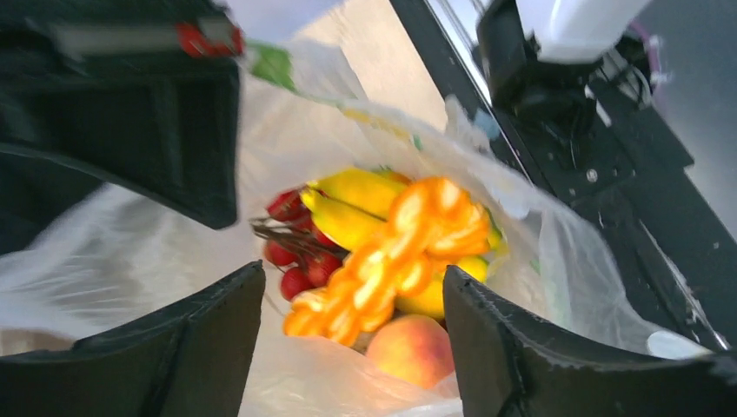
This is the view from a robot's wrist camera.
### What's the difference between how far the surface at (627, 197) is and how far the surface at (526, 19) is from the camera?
Roughly 9.5 centimetres.

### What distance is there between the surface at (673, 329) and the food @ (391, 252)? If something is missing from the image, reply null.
About 25.4 centimetres.

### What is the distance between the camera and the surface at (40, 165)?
Depth: 39.8 centimetres.

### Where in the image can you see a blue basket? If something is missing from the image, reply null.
null

